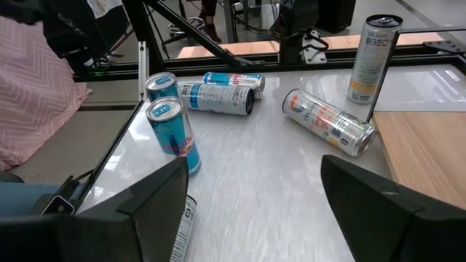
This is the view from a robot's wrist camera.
Given the blue-and-silver canned beverage at (165, 113) and the pink cloth at (42, 97), return the one farther from the camera.
the pink cloth
Estimate the actual length of the can at (350, 134). In mm, please.
159 mm
Could a parallel gripper set to 71 mm close around the can at (350, 134)?
yes
I need the width of the blue-and-silver canned beverage at (165, 113). In mm, please.
50 mm
